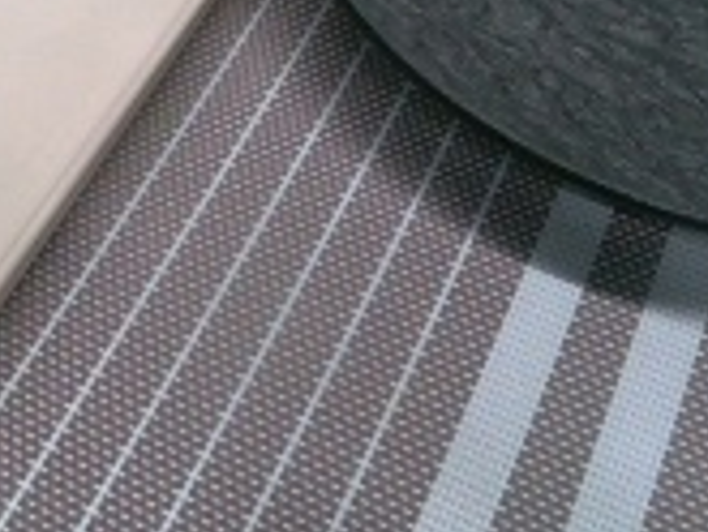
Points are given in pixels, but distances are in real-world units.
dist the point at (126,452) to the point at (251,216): 5.2 cm.
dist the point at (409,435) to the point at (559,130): 6.2 cm.
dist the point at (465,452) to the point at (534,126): 6.0 cm.
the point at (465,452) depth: 17.2 cm.
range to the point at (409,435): 17.2 cm.
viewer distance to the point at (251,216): 18.7 cm.
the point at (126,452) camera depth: 16.5 cm.
